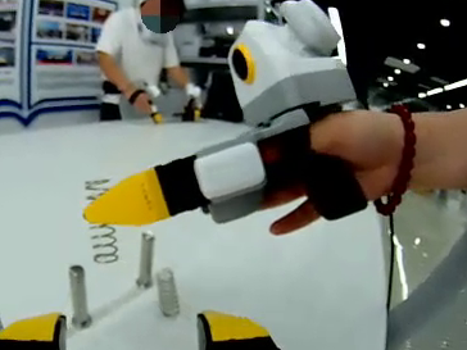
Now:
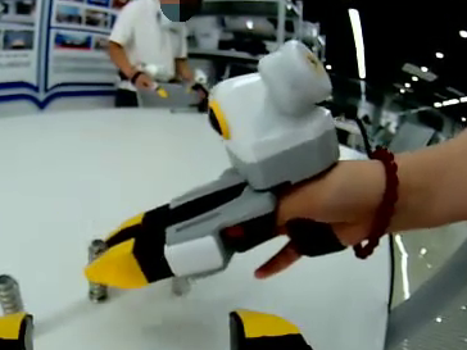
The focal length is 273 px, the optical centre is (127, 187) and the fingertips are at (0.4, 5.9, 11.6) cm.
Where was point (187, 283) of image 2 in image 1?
[174, 302]
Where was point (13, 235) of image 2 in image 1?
out of view
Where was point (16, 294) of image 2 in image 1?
out of view
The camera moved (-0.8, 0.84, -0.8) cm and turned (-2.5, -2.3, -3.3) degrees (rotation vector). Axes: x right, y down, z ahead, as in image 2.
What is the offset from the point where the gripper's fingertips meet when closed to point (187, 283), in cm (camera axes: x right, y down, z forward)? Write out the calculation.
Match in image 1: (174, 302)
Lens distortion: too large to triangulate
Estimated depth ≈ 23.3 cm
Right of the camera ≈ 5.5 cm
Down from the camera ≈ 8.7 cm
Offset = (right, down, depth) − fingertips = (5.5, 8.7, 23.3) − (0.4, 5.9, 11.6) = (5.1, 2.8, 11.7) cm
Would the fingertips close on that exact spot? no
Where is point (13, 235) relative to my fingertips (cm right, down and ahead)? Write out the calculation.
Match in image 1: out of view, so can't triangulate
Estimated depth ≈ 29.0 cm
Right of the camera ≈ -13.0 cm
Down from the camera ≈ 5.4 cm
Offset = (right, down, depth) − fingertips = (-13.0, 5.4, 29.0) − (0.4, 5.9, 11.6) = (-13.4, -0.5, 17.4) cm
Would the fingertips close on that exact spot? no
